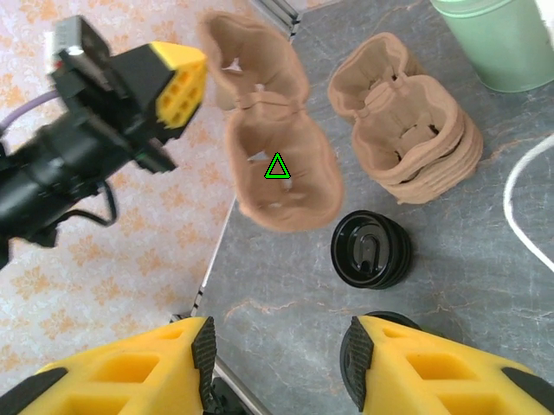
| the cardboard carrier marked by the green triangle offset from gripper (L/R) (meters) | left: 0.003 |
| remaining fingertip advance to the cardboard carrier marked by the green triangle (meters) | 0.176 |
